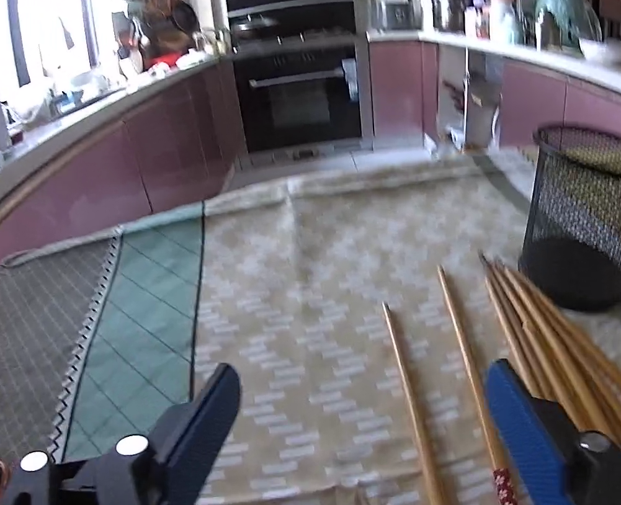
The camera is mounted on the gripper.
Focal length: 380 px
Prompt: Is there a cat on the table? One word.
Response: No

Prompt: depth from camera for the oven located at (298,99)
(in m) No need to be exact.
Response: 2.3 m

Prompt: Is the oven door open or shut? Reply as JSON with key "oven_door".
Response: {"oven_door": "shut"}

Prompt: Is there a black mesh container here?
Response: Yes, on the right.

